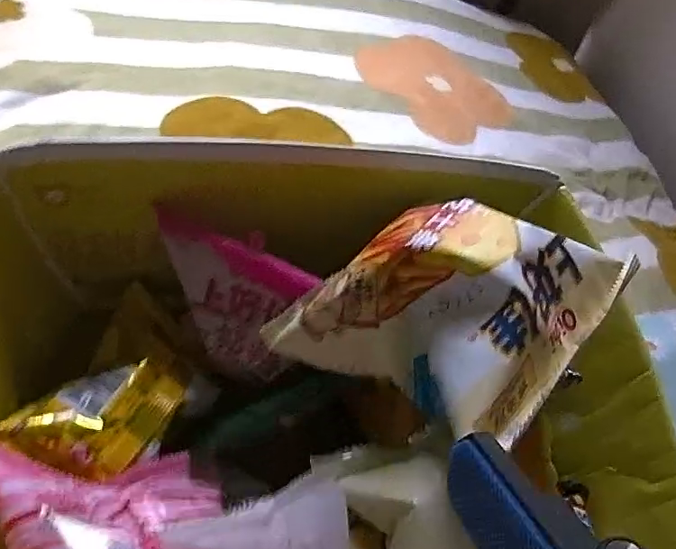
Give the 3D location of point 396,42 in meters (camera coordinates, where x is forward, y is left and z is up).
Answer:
(0.956, -0.121, 0.420)

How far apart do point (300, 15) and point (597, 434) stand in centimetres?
87.4

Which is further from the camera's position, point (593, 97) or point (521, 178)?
point (593, 97)

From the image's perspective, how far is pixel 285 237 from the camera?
11.07 inches

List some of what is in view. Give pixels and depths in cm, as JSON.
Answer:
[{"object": "pink-and-white bag", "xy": [226, 302], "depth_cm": 25.2}, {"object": "yellow-and-white bag", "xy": [470, 302], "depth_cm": 18.4}, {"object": "gold foil packet", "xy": [109, 410], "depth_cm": 21.8}]

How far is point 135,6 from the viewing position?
814mm

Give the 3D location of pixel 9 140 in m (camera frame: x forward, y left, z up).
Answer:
(0.613, 0.418, 0.180)

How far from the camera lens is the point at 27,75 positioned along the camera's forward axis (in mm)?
672

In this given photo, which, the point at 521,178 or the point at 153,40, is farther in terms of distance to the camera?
the point at 153,40

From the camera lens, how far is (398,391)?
0.228 meters

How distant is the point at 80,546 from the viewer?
14.8cm

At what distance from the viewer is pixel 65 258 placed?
0.256 metres

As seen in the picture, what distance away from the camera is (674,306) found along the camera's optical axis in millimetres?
696

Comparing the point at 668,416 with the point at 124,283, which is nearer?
the point at 668,416

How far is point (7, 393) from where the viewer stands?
0.209 m

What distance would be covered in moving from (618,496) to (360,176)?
8.28 inches

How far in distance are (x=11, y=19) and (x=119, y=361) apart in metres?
0.765

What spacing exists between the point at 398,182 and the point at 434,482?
0.472 feet
